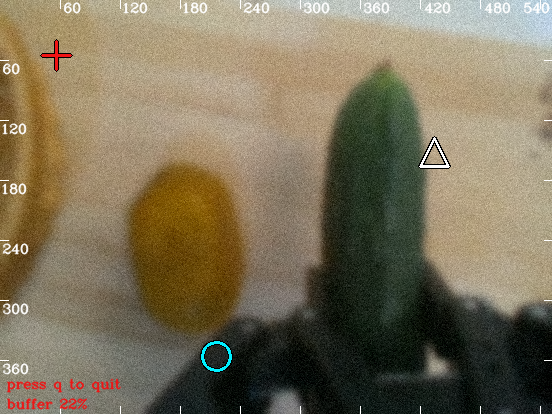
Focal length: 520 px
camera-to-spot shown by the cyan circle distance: 12.2 centimetres
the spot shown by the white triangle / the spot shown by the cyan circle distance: 16.1 centimetres
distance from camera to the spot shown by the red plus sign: 27.1 centimetres
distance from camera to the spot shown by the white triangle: 24.3 centimetres
